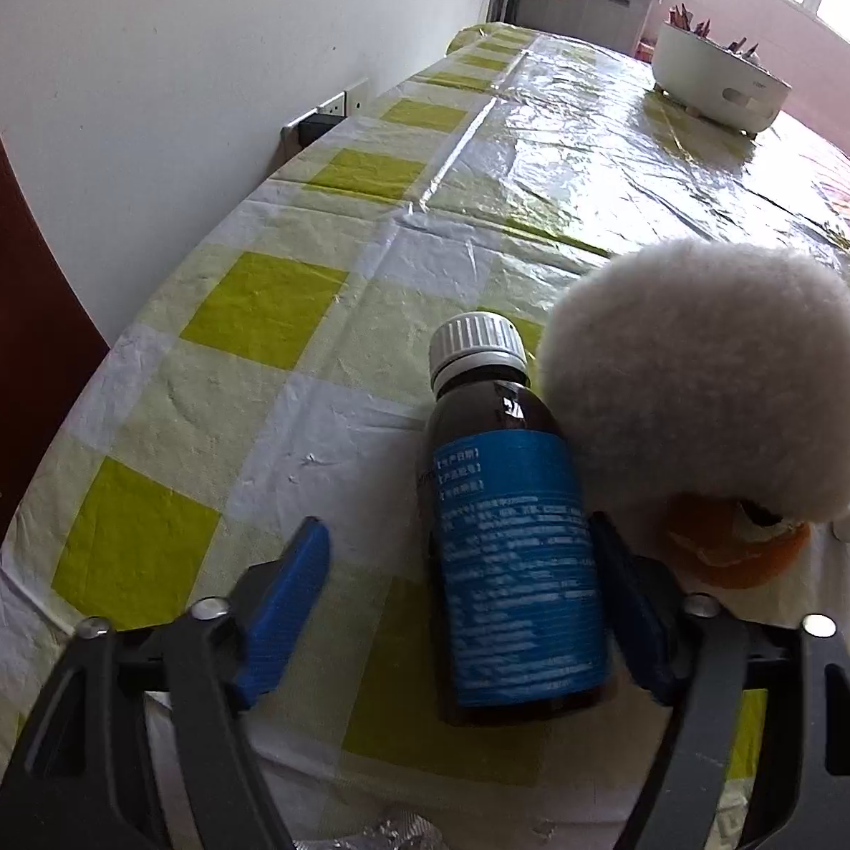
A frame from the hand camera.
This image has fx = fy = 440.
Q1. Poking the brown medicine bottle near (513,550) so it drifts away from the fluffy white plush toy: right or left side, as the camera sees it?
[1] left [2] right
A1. 2

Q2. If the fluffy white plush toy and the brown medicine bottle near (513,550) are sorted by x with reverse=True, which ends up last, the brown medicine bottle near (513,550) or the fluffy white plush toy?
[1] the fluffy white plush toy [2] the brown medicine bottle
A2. 2

